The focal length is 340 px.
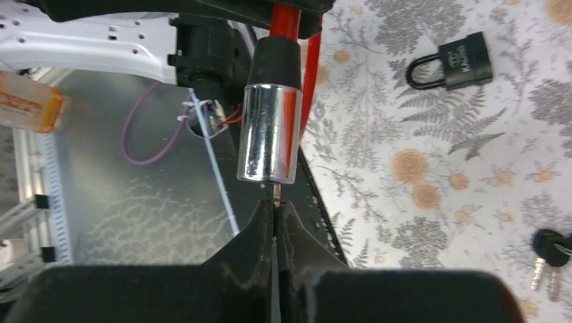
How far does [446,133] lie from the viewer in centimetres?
40.2

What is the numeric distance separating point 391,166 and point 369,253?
4.27 inches

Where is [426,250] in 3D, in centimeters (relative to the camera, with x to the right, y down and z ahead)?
(15.8, 10.1, 38.8)

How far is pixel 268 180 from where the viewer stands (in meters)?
0.14

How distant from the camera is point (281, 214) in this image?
0.401 ft

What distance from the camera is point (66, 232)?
62.1 centimetres

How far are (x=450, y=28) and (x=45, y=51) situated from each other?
45.9 cm

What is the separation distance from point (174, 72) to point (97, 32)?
89 millimetres

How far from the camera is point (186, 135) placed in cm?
54.9

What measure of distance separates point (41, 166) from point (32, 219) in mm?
108

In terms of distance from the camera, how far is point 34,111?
633mm

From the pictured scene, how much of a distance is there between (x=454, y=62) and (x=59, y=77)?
2.458 feet

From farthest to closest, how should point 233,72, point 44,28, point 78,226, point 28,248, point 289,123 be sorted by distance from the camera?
1. point 28,248
2. point 78,226
3. point 233,72
4. point 44,28
5. point 289,123

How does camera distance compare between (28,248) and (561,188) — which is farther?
(28,248)

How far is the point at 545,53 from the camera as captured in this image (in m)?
0.38

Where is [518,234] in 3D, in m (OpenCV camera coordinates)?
(0.242, 0.076, 0.358)

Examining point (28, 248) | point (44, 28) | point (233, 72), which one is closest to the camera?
point (44, 28)

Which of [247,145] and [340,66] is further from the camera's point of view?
[340,66]

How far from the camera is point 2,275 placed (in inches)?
25.08

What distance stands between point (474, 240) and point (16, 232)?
80.9 cm

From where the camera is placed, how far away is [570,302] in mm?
332

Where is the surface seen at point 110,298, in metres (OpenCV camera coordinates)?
(-0.017, 0.013, 0.032)

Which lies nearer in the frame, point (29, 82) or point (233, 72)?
point (233, 72)
